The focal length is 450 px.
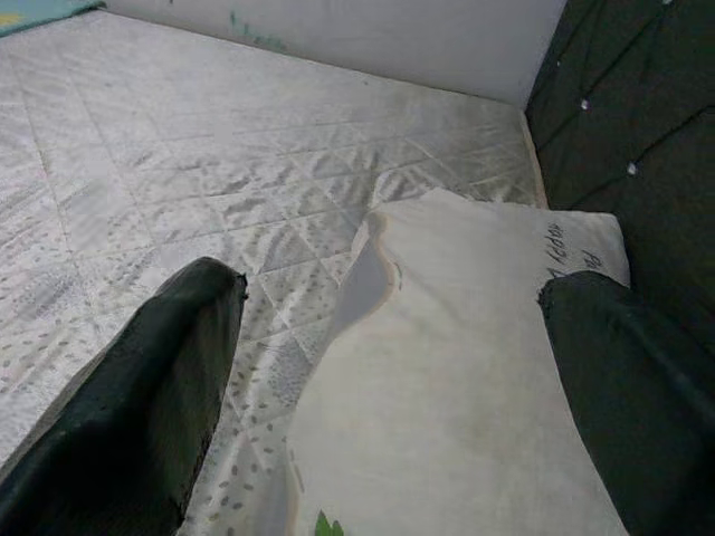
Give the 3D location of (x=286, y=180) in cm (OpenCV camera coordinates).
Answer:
(-12.9, -14.2, 78.4)

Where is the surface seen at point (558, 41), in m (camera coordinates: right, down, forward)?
(0.443, -0.500, 1.028)

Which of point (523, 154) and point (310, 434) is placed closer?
point (310, 434)

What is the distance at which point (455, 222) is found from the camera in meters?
0.50

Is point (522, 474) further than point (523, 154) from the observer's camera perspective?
No

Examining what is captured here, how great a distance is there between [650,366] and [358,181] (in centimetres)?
76.9

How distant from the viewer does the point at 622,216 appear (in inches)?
22.69

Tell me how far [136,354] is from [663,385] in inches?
2.97

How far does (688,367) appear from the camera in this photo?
2.55 inches

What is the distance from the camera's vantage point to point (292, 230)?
0.69 m

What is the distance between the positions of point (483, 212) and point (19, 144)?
74.5 cm

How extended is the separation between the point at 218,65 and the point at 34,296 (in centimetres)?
80.0

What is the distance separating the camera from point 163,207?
676mm

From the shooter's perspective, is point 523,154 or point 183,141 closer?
point 183,141

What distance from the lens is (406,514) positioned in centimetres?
26.5

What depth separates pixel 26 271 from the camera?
1.787ft

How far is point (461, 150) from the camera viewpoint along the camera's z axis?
3.161 ft

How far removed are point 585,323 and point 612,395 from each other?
0.01 m

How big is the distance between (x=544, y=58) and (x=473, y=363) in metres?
1.03

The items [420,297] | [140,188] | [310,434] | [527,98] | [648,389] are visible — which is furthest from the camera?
[527,98]

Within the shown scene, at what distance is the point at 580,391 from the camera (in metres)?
0.09

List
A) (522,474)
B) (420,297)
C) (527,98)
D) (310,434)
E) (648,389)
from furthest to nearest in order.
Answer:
(527,98), (420,297), (310,434), (522,474), (648,389)

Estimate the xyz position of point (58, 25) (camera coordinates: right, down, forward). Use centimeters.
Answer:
(-77.4, -60.7, 115.8)
